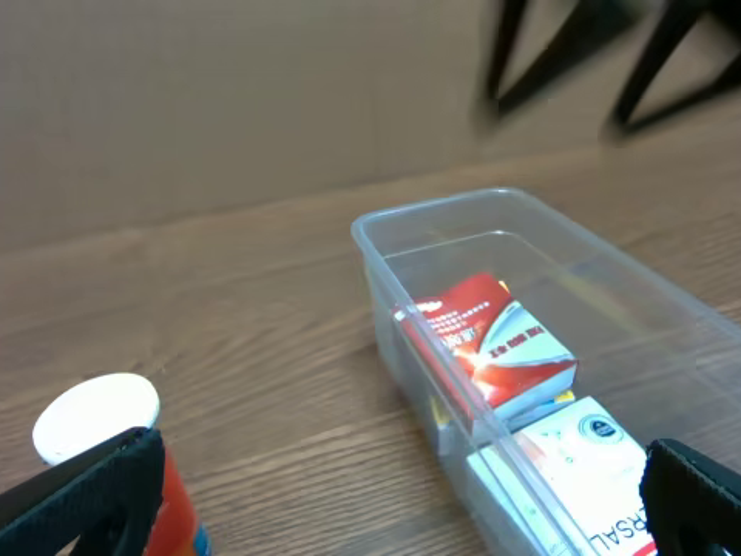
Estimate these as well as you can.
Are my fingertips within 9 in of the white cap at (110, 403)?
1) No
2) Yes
2
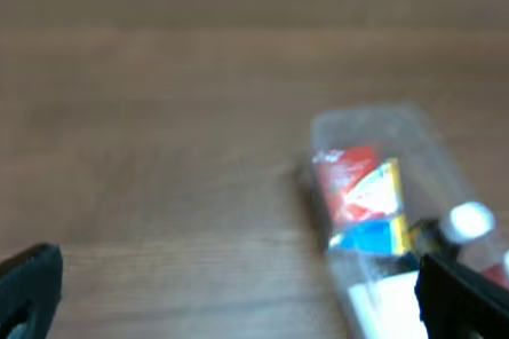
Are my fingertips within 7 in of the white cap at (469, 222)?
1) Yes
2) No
2
